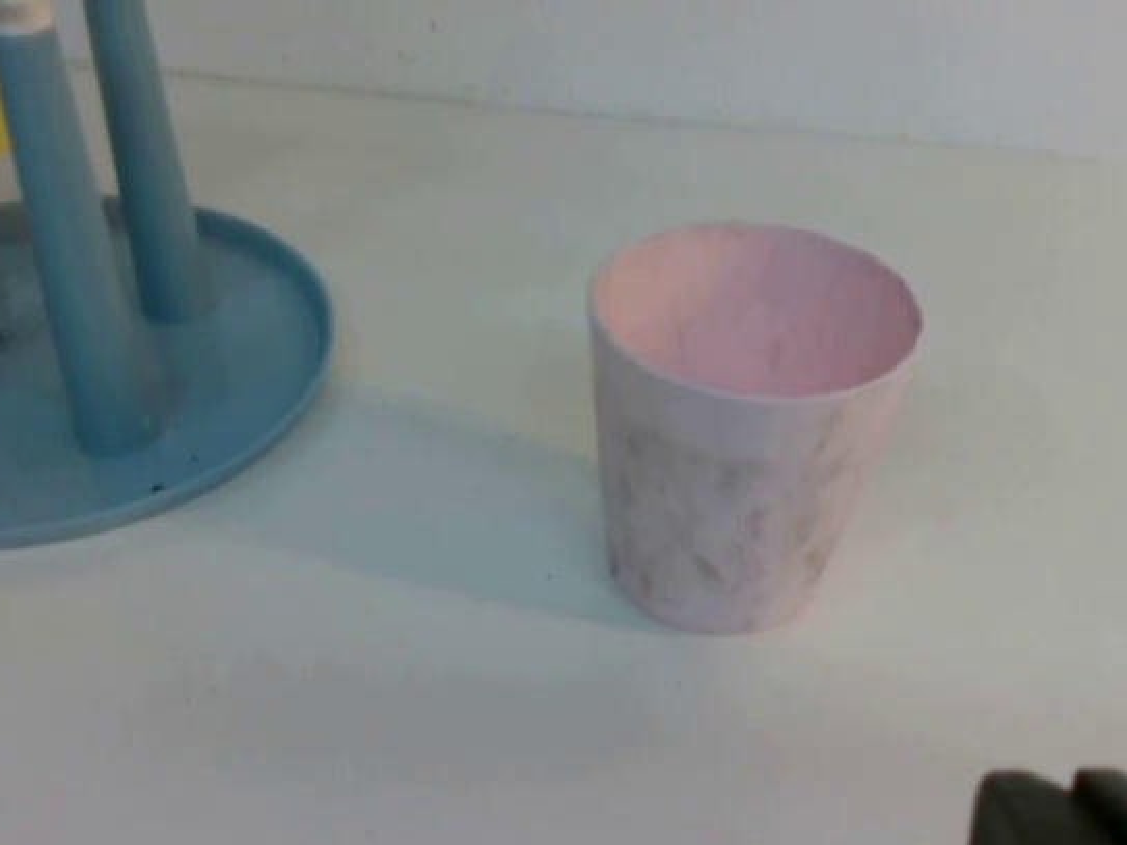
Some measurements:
Without touching the camera, which way should the pink cup be moved sideways so that it's centred horizontally in the frame?
Answer:
left
Is the pink cup too wide to go between the gripper's fingers at their full opening of 3 cm? Write 1 for yes and 0 for no.
Answer:
1
